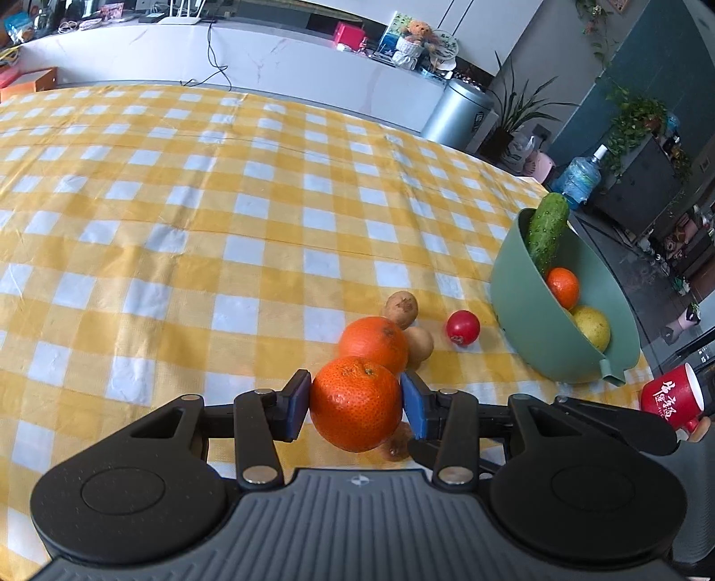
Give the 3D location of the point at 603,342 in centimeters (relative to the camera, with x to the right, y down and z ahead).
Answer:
(25.3, 4.5, 27.4)

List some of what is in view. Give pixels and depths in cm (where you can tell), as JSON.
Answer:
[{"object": "bowl", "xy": [536, 322], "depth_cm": 24.4}, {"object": "red mug", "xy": [668, 398]}]

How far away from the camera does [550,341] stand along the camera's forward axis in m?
0.24

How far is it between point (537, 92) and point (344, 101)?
1336 mm

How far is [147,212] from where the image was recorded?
228 mm

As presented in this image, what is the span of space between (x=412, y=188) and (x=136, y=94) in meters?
0.42

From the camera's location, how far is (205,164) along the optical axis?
28.7 centimetres

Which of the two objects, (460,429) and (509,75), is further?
(509,75)

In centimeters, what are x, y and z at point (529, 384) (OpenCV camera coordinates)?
(15.8, 7.9, 27.4)

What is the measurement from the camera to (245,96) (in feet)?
1.32

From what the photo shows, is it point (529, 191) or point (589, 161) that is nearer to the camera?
point (529, 191)

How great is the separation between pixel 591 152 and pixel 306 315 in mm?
2988

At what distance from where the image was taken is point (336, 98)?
4.795 feet

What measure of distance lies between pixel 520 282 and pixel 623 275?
8.082 ft

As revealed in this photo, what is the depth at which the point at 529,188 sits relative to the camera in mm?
611

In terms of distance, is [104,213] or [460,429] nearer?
[460,429]

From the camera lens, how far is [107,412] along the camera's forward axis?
14.0cm

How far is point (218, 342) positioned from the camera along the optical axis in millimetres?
195
